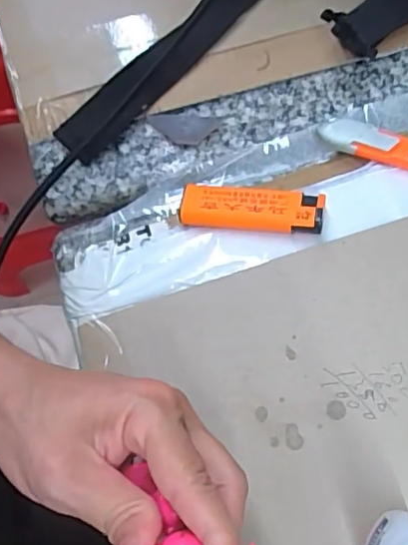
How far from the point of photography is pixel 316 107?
35.2 centimetres

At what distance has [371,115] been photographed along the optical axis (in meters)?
0.338

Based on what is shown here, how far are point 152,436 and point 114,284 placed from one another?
0.128 m

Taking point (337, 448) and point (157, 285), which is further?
point (157, 285)

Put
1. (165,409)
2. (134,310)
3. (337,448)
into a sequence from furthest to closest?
1. (134,310)
2. (337,448)
3. (165,409)

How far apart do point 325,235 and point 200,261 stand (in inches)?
2.85

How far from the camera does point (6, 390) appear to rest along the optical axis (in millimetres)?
237

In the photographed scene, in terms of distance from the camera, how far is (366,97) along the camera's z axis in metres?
0.350

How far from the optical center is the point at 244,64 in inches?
14.16

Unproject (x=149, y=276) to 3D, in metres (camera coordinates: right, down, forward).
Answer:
(-0.029, 0.003, 0.321)

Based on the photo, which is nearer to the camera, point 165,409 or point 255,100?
point 165,409

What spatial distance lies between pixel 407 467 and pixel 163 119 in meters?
0.245

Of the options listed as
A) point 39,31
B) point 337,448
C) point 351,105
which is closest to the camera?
point 337,448

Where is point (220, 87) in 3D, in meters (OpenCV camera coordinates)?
(0.012, -0.113, 0.358)

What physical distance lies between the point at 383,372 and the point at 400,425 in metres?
0.028

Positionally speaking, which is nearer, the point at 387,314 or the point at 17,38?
the point at 387,314

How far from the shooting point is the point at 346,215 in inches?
12.44

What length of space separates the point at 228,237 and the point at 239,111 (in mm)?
86

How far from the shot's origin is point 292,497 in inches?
10.61

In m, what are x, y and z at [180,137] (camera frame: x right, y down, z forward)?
(-0.013, -0.080, 0.348)

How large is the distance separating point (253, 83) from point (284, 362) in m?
0.178

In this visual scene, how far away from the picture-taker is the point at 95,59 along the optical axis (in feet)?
1.204

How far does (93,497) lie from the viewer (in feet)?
0.674
